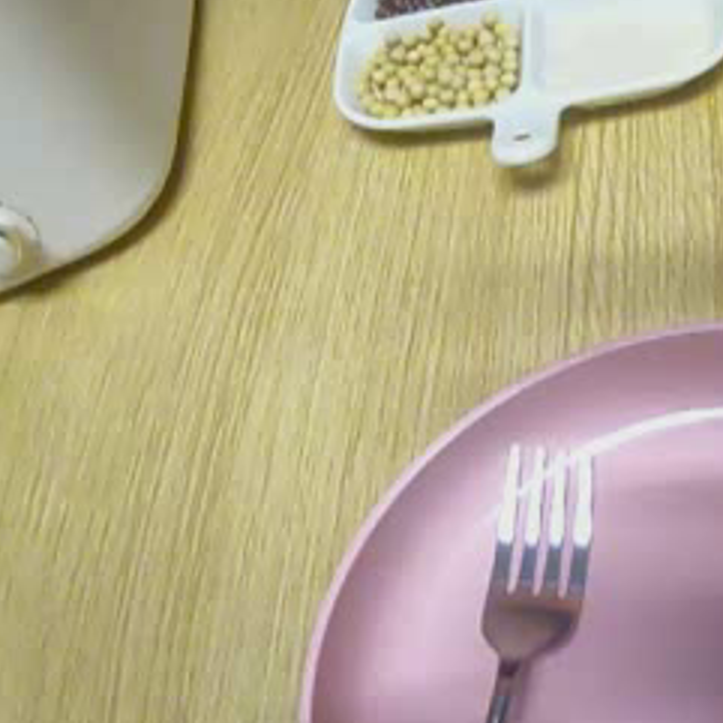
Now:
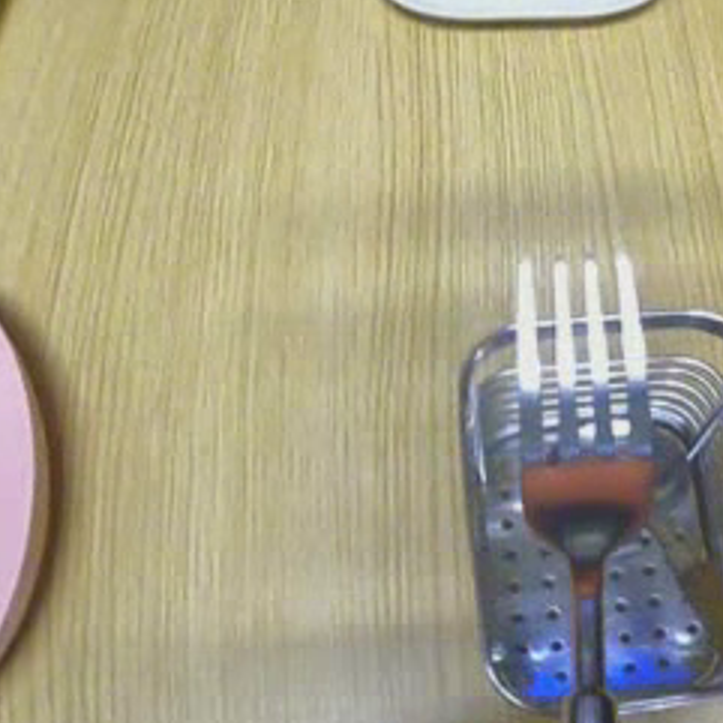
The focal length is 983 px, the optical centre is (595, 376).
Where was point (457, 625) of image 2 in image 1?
out of view
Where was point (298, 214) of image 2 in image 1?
out of view
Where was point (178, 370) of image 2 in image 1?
out of view
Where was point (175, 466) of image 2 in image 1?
out of view
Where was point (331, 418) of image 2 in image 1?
out of view
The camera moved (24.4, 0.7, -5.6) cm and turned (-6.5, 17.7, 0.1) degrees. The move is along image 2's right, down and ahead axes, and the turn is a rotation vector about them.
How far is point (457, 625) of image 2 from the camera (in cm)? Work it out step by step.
Match in image 1: out of view, so can't triangulate
Depth ≈ 29.6 cm
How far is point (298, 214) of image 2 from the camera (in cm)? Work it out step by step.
Match in image 1: out of view, so can't triangulate
Depth ≈ 36.2 cm
